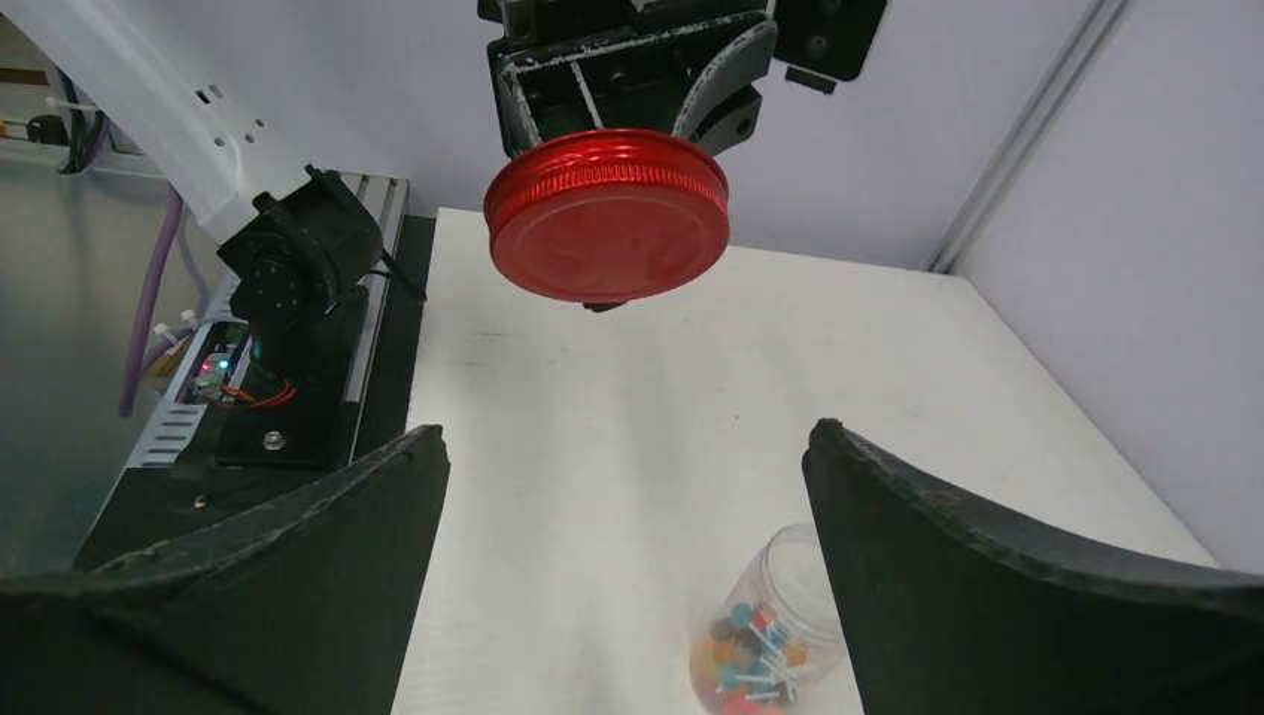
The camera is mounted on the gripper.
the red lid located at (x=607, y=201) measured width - 6 centimeters
